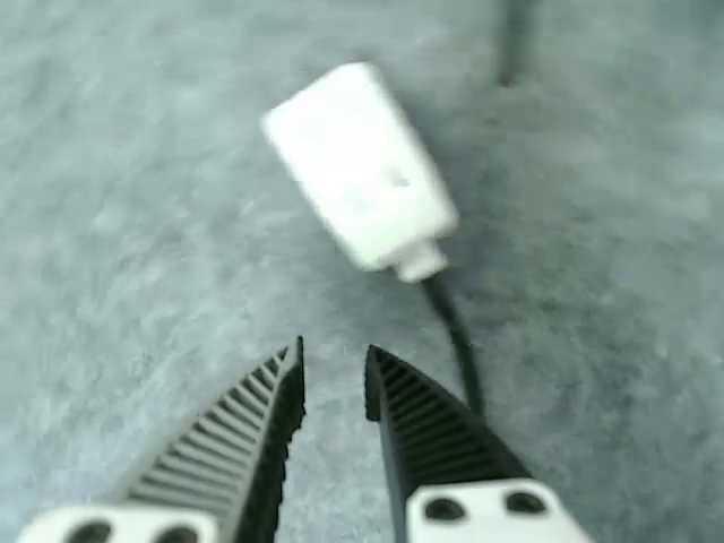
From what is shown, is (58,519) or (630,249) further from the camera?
(630,249)

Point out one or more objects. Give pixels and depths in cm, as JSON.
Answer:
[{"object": "blurred white corded block", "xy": [362, 164], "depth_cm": 11.9}]

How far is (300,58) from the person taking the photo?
0.449ft

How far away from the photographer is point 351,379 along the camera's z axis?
139 millimetres

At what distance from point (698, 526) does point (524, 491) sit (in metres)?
0.099

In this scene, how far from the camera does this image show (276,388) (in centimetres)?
10.2

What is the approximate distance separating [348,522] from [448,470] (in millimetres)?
76

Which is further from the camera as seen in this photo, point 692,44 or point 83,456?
point 83,456

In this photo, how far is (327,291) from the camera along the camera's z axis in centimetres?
13.9

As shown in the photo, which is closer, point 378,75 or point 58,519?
point 58,519

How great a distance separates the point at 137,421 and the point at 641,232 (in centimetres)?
14.5

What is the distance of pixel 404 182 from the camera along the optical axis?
0.389ft

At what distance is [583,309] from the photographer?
0.436 feet

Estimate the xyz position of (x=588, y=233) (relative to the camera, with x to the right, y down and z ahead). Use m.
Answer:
(0.061, -0.009, 0.132)

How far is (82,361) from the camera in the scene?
147 millimetres

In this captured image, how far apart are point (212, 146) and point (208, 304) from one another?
43 millimetres

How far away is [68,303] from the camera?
0.147 metres

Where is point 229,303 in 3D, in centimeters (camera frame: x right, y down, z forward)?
(-3.4, 1.0, 14.2)
